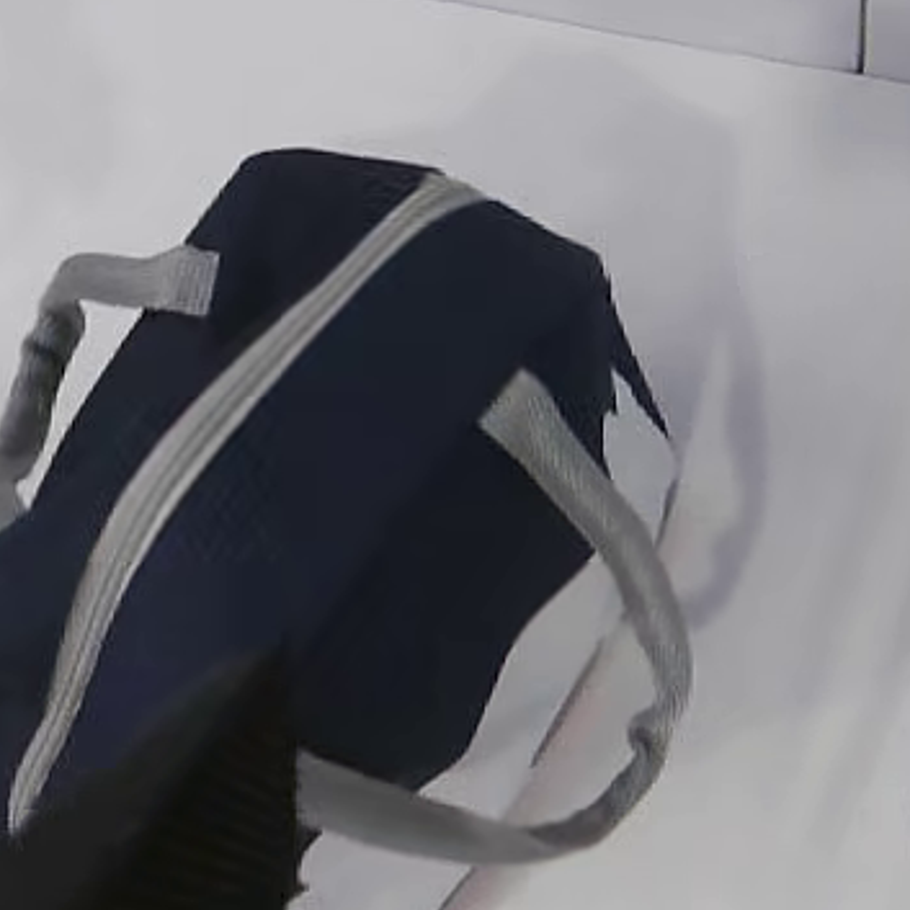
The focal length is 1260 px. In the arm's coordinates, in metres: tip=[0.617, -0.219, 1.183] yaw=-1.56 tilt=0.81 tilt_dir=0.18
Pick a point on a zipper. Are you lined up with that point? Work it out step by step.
Zipper: pixel (189, 444)
Going straight down, the gripper lands at: (763, 907)
Gap right in the picture ≈ -0.117 m
Gap up in the picture ≈ 0.093 m
Picture right, in the arm's axes = (cos(yaw), sin(yaw)) = (cos(-1.56), sin(-1.56)) = (0.011, -1.000)
Picture up, in the arm's axes = (-sin(yaw), cos(yaw)) = (1.000, 0.011)
Move = gap right * picture right + gap up * picture up = -0.117 * (0.011, -1.000) + 0.093 * (1.000, 0.011) = (0.092, 0.118) m
New position = tip + move = (0.617, -0.219) + (0.092, 0.118) = (0.709, -0.101) m
Length of the move = sqrt(0.092^2 + 0.118^2) = 0.150 m
Lined up (within 0.02 m)? 0.150 >= 0.02, so no
